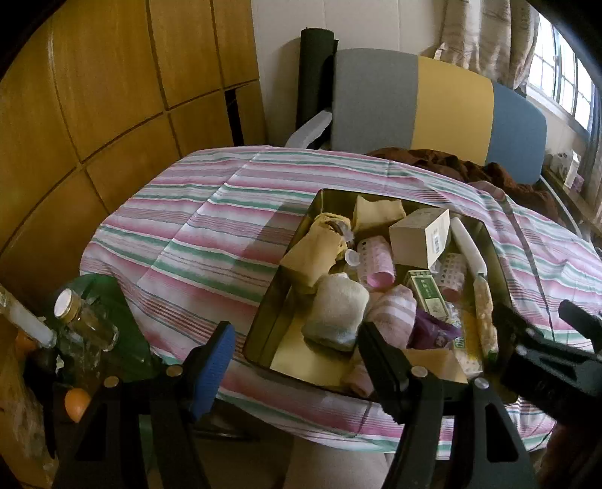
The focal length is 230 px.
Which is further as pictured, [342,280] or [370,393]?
[342,280]

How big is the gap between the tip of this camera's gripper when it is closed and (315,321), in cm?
8.4

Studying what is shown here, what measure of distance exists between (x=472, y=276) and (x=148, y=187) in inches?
29.14

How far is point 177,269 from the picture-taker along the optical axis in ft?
1.037

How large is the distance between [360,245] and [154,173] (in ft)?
2.494

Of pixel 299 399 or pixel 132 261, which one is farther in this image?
pixel 132 261

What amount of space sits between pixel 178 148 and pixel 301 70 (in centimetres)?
73.0

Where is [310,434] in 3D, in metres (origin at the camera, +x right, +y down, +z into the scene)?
(0.014, 0.166, 0.177)

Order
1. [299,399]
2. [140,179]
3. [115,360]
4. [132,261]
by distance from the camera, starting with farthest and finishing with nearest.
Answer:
[140,179]
[132,261]
[115,360]
[299,399]

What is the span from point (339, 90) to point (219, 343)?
1.109 meters

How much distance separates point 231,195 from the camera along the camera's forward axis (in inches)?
17.27

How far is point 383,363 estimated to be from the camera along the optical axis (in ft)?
0.266

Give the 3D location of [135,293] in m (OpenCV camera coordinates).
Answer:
(-0.243, 0.047, 0.286)

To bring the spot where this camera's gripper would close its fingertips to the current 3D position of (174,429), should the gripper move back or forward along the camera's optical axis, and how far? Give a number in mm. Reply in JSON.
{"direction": "back", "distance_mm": 84}

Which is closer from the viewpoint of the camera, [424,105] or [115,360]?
[115,360]

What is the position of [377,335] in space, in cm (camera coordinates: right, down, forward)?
(3.7, 3.3, 9.6)

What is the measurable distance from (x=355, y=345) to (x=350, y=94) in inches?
41.10

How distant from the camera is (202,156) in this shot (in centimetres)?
60.8

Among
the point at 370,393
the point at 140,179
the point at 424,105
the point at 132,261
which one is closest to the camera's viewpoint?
the point at 370,393

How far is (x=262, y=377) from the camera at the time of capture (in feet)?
0.708

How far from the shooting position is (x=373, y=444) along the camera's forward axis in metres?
0.163

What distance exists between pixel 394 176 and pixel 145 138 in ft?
2.520

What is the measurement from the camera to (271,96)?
3.797 feet

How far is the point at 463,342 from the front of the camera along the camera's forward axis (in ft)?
0.601

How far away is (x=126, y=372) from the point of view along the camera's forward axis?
0.213 m

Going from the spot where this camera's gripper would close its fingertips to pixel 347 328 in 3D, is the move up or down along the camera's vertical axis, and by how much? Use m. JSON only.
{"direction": "down", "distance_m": 0.024}

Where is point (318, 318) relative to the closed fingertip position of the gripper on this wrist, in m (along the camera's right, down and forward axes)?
(0.021, 0.018, 0.080)
